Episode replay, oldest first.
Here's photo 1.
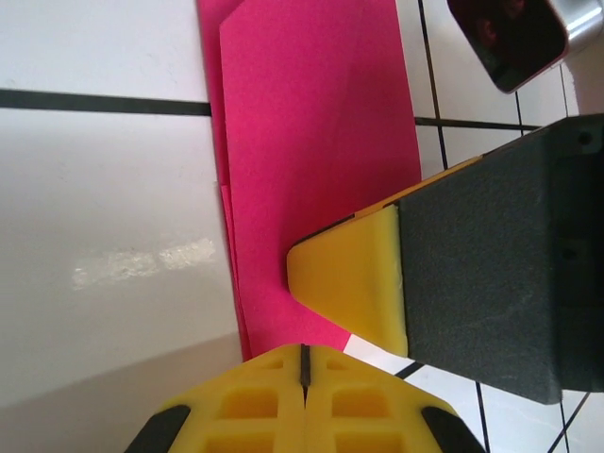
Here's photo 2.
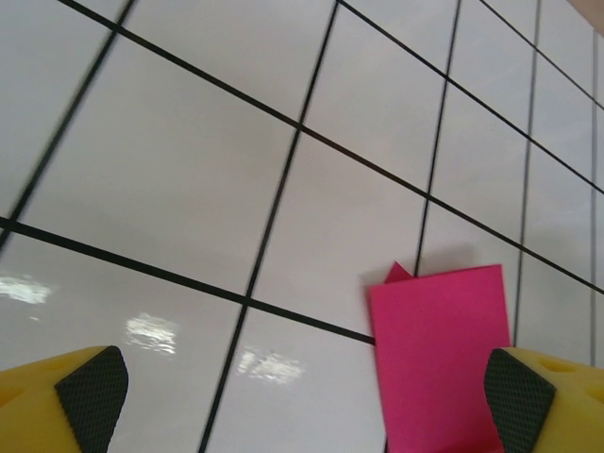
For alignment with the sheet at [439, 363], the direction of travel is right.
